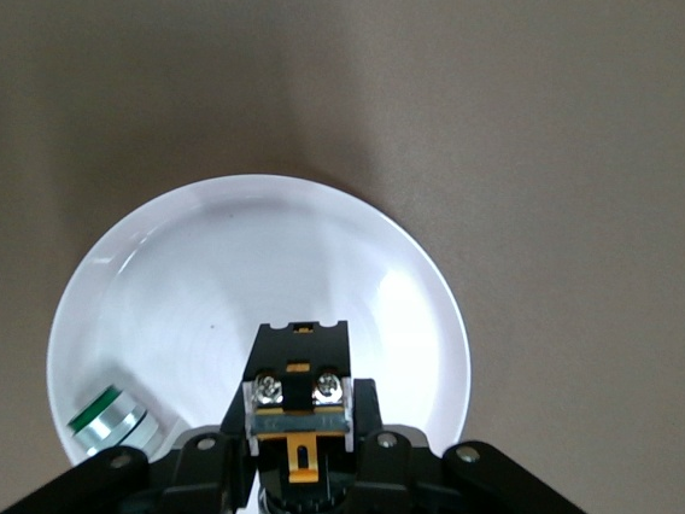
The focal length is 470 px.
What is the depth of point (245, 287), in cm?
21.1
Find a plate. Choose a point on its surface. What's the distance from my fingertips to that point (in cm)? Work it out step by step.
Where the fingertips would meet: pixel (307, 403), depth ~ 16.4 cm
Plate: pixel (164, 304), depth ~ 21.1 cm
Forward = object depth - fingertip depth = 21.1 - 16.4 = 4.7 cm
Right of the fingertips ~ -6.8 cm
Down from the fingertips ~ -2.8 cm
Distance = sqrt(forward**2 + right**2 + down**2) = sqrt(4.7**2 + (-6.8)**2 + (-2.8)**2) = 8.7 cm
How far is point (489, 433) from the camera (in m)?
0.232
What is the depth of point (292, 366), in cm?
13.1
